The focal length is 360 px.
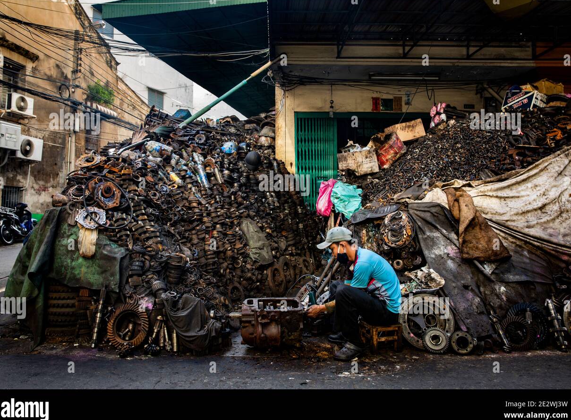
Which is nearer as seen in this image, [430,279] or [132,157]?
[430,279]

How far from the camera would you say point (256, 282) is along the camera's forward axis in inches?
291

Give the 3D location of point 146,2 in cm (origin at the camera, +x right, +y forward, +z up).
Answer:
(-420, 1085, 629)

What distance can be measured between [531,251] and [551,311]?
1.02 m

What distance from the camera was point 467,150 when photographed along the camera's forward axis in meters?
7.89

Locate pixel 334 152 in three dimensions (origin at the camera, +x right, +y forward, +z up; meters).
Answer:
(1.44, 10.63, 1.68)

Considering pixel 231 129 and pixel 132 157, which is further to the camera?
pixel 231 129

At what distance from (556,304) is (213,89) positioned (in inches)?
651

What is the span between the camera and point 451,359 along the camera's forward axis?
451cm

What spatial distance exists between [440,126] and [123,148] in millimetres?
8063

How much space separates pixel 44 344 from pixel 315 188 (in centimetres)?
731

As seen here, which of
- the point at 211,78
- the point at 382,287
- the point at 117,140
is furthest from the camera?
the point at 117,140

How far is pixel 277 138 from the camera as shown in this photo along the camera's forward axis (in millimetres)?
10521

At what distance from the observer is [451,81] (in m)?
10.8

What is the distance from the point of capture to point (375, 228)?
6.54 meters

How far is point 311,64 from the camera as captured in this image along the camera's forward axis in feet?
32.4

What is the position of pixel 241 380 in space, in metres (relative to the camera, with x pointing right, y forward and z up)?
(-0.48, 3.96, -1.85)

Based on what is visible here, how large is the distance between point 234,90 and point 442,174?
6.88 metres

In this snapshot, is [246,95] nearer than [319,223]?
No

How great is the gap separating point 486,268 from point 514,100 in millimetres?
5859

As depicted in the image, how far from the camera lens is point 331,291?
5362 mm

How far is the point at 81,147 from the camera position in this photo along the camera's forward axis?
20449 mm

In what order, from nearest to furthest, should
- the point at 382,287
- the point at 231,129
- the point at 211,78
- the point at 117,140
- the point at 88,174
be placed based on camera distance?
the point at 382,287 → the point at 88,174 → the point at 231,129 → the point at 211,78 → the point at 117,140
